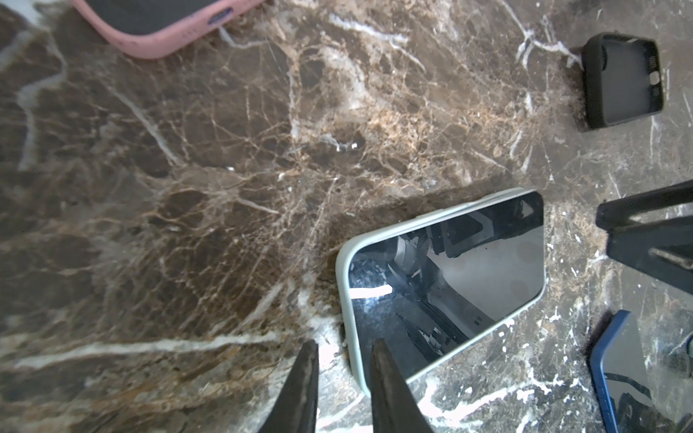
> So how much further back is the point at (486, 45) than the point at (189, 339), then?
0.072 m
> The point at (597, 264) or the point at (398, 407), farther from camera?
the point at (597, 264)
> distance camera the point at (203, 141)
0.096 m
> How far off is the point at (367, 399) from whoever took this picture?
0.124 m
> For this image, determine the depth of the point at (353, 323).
0.106 m
